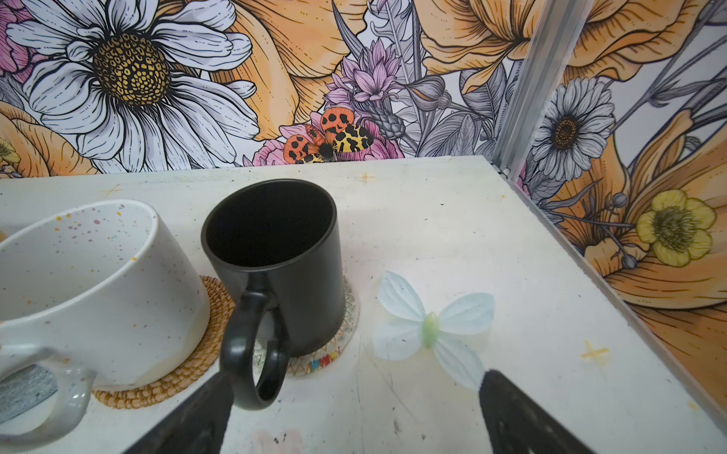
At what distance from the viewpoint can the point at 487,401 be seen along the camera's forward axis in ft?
0.288

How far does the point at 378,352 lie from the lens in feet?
0.659

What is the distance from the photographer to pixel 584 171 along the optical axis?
321 mm

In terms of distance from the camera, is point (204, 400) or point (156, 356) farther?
point (156, 356)

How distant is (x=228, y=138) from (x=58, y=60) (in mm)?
213

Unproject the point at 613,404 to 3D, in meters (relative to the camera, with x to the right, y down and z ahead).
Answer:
(0.176, 0.104, 0.173)

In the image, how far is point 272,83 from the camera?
369mm

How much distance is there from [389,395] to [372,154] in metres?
0.365

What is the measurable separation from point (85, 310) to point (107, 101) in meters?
0.410

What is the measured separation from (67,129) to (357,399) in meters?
0.564

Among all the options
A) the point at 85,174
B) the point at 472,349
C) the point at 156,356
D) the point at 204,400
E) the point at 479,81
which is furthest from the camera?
the point at 85,174

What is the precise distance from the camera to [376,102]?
0.396 meters

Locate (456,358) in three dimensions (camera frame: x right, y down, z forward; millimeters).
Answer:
(77, 85, 196)

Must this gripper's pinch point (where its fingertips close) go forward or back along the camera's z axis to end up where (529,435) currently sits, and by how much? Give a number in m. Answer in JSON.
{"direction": "back", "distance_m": 0.027}

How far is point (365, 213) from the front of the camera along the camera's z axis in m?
0.324

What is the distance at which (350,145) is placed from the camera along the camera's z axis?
0.439 m

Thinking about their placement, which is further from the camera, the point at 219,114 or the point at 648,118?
the point at 219,114

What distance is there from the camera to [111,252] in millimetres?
188

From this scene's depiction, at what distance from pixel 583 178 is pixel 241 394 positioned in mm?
424

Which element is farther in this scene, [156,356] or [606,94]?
[606,94]

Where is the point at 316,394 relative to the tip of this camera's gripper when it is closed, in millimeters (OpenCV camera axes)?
(-27, 52, 86)

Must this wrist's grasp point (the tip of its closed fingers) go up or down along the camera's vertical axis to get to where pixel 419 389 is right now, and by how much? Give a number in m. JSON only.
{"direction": "down", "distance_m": 0.049}

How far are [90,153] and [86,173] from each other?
0.044 meters

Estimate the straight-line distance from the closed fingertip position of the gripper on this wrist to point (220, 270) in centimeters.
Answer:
8.9

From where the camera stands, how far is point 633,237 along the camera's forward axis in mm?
270

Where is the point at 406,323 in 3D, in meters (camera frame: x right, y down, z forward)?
(0.042, 0.067, 0.217)

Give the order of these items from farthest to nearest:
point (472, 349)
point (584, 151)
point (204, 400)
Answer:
point (584, 151) > point (472, 349) > point (204, 400)
